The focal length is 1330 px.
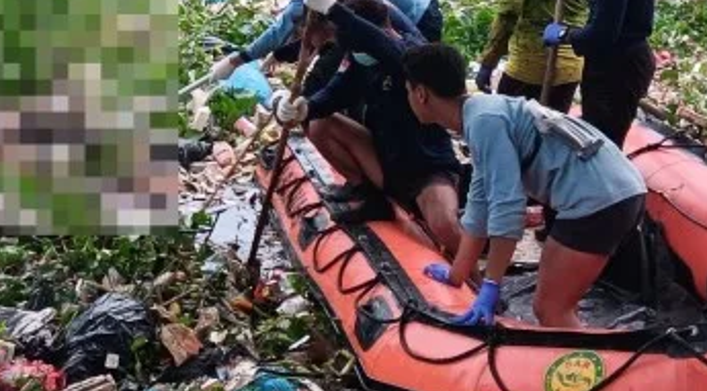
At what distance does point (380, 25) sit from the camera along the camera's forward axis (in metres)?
4.70

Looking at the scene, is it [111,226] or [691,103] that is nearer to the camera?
[111,226]

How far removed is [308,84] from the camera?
5.05m

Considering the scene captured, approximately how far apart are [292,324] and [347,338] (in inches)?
14.4

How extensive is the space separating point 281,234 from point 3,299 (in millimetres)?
1125

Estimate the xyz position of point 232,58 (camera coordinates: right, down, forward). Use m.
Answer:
(-0.48, -0.55, 5.30)

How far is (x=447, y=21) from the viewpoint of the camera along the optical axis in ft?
25.0

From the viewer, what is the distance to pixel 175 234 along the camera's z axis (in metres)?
4.97

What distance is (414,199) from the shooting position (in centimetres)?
480

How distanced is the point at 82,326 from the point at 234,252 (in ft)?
3.47

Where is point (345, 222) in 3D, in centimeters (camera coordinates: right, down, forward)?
(-3, 9, 470)

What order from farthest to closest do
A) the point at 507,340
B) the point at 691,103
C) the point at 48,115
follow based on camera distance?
the point at 691,103 > the point at 48,115 > the point at 507,340

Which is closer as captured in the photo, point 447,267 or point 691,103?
point 447,267

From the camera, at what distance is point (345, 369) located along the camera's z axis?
13.8 feet

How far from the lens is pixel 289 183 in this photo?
17.0ft

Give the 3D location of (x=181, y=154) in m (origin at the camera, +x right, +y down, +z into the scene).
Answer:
(-0.76, -0.18, 5.85)

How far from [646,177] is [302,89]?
4.28ft

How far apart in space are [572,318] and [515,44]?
138 cm

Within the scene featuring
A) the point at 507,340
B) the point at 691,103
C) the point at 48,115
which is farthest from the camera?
the point at 691,103

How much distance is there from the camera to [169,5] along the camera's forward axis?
4.93m

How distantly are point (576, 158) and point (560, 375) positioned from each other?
2.19 ft

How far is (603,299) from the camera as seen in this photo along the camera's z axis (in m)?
4.97

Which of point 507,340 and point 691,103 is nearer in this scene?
point 507,340
